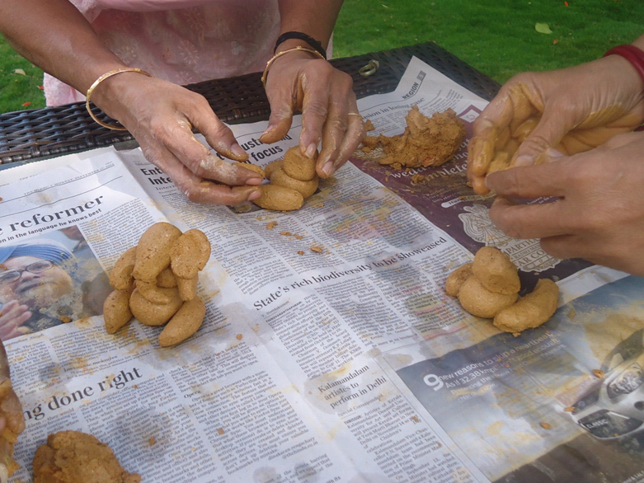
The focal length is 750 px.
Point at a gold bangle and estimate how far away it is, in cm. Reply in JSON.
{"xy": [98, 83], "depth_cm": 73.1}
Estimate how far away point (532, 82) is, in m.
0.68
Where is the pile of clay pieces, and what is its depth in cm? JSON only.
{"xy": [160, 283], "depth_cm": 63.0}
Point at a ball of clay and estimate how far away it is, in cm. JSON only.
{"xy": [530, 308], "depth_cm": 62.3}
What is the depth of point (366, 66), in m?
0.95
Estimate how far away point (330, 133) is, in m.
0.74
